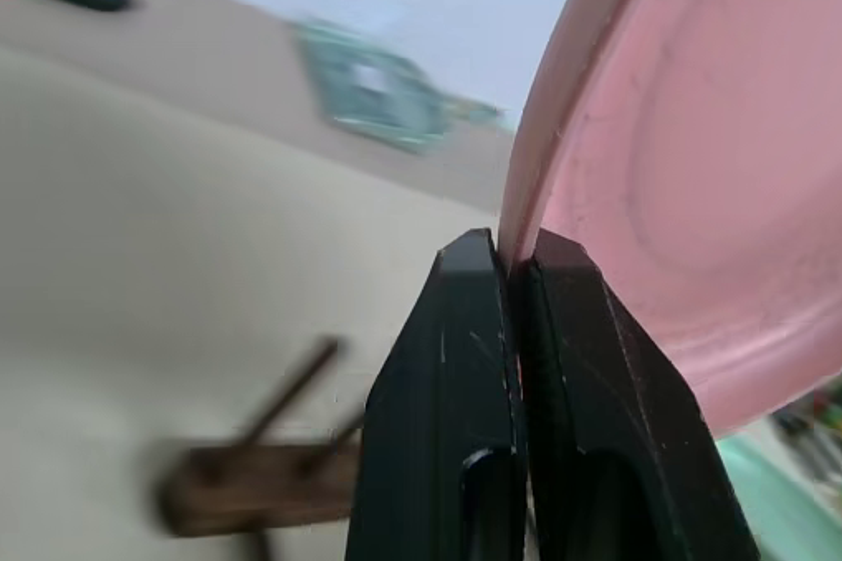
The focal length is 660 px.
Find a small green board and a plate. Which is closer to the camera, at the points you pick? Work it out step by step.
Small green board: at (377, 93), depth: about 56.3 cm
Plate: at (773, 123), depth: about 13.5 cm
Depths: 13.5 < 56.3
Closer to the camera: plate
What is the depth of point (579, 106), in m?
0.068
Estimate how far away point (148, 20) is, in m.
0.456
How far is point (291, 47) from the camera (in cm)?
58.6
